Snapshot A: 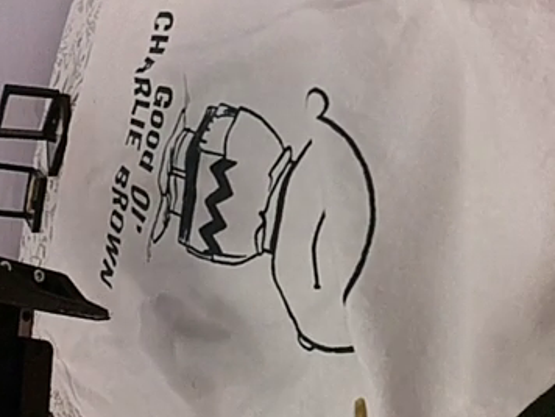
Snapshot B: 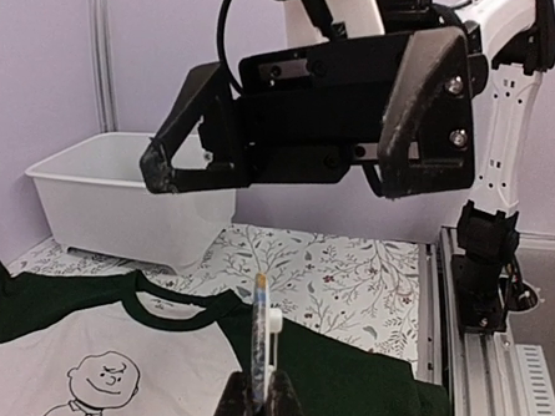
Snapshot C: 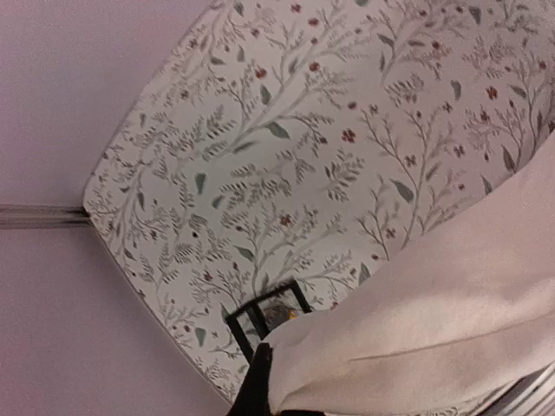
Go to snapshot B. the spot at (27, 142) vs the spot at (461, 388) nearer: The spot at (461, 388).
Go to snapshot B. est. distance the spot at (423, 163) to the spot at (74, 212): 0.65 m.
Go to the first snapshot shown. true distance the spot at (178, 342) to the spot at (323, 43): 0.18 m.
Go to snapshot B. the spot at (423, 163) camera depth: 0.16 m.
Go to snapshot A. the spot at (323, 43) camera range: 0.22 m.
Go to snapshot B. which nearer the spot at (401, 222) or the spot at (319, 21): The spot at (319, 21).
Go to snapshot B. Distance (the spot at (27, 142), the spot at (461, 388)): 0.81 m.
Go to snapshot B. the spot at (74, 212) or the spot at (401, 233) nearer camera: The spot at (74, 212).
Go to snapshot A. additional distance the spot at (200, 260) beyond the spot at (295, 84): 0.05 m.
